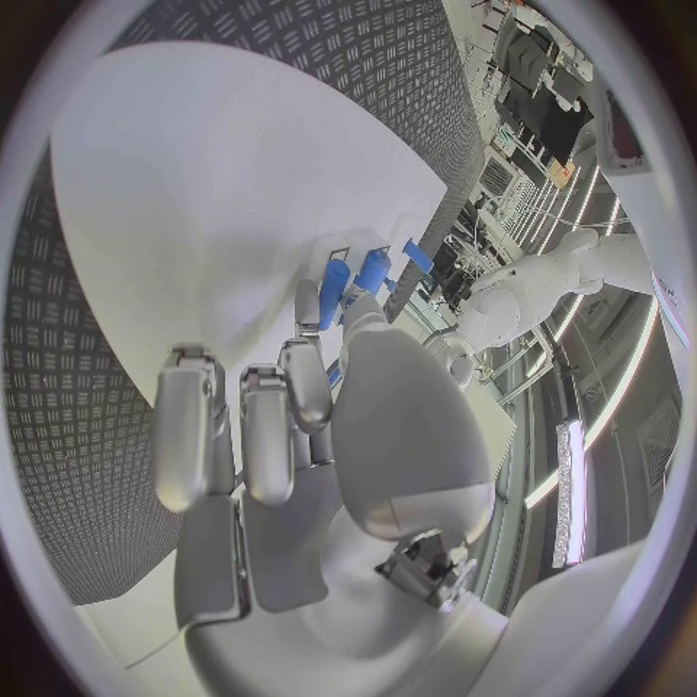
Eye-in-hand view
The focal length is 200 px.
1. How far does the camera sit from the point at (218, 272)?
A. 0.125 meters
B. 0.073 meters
B
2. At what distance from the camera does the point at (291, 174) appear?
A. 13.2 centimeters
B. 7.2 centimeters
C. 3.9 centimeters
B
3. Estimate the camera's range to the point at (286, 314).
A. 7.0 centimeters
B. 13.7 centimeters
B
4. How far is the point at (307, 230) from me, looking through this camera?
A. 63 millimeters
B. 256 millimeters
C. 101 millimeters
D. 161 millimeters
C
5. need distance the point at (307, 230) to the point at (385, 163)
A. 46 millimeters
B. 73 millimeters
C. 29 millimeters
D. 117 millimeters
B
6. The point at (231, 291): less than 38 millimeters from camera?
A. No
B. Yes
A
